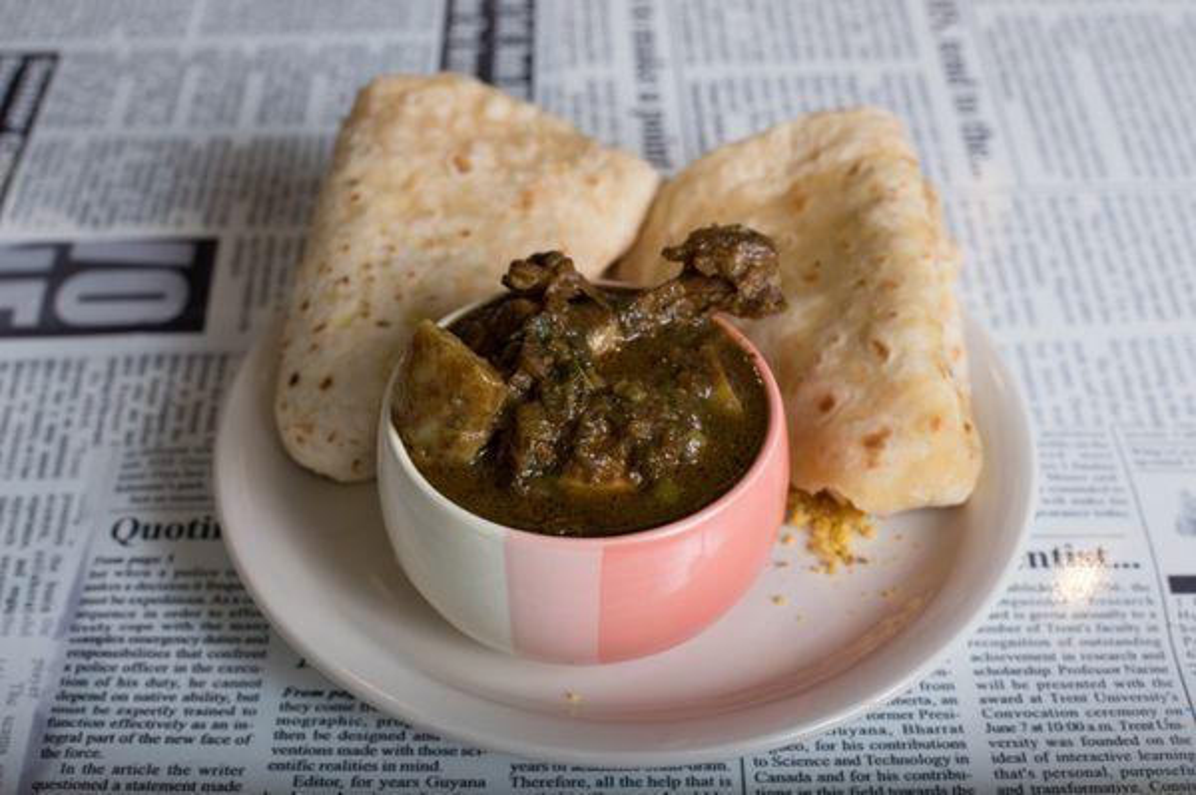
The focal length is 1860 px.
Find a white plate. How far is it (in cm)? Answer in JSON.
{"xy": [640, 700], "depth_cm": 52.8}
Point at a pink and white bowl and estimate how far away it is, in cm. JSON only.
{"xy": [585, 568], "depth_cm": 49.3}
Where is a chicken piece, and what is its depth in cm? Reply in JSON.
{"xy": [712, 279], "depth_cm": 54.6}
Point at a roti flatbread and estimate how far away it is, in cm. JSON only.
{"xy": [844, 301], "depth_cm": 57.4}
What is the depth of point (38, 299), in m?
0.71
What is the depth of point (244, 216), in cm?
74.6
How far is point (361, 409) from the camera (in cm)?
56.7
